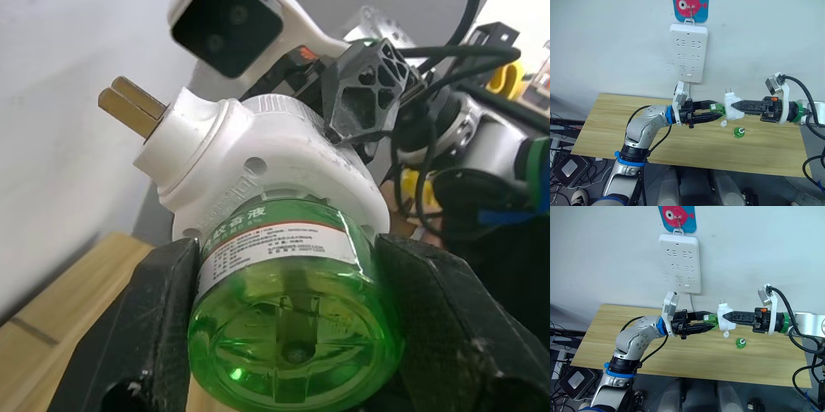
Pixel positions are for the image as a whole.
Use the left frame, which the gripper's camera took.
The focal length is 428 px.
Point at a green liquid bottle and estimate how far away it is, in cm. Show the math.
Pixel: (286, 310)
Opposite edges: (192, 308), (388, 303)
Span in the image = sqrt((388 - 192)**2 + (308 - 303)**2) = 196 px
Actual span ~ 3.6 cm
Depth = focal length * actual span / span in the image = 428 * 3.6 / 196 = 7.9 cm
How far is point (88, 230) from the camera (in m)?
0.55
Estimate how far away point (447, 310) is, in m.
0.07
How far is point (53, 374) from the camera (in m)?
0.32
